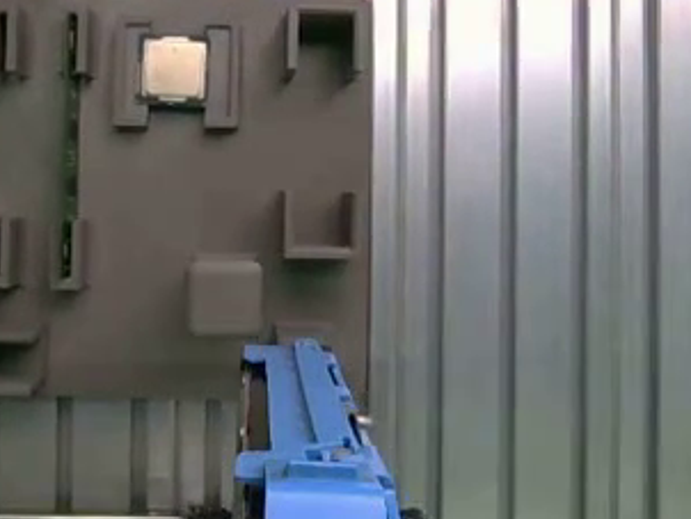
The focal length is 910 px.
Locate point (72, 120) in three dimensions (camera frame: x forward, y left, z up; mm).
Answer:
(457, 143, 72)

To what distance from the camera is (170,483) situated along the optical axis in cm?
49.1

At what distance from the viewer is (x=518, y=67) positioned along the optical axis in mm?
501

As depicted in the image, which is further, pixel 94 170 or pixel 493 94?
pixel 493 94

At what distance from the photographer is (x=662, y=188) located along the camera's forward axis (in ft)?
1.691

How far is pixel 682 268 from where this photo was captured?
520mm

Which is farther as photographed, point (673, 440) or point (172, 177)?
point (673, 440)

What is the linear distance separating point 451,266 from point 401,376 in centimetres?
6.5

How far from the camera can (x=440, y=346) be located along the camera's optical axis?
506 millimetres

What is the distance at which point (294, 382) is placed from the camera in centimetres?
18.6

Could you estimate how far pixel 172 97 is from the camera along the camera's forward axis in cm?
45.7

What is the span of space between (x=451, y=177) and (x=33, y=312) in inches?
9.26

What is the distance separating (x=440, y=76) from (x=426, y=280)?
111 millimetres

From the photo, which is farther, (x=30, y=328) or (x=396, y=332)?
(x=396, y=332)

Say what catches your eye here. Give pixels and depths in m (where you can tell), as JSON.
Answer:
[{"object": "small square silver chip", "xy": [179, 69], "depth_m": 0.456}, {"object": "grey moulded fixture plate", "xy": [179, 268]}]

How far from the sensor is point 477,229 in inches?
19.85

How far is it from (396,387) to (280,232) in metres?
0.106

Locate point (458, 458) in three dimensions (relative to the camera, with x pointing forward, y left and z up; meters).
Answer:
(0.511, -0.060, -0.106)
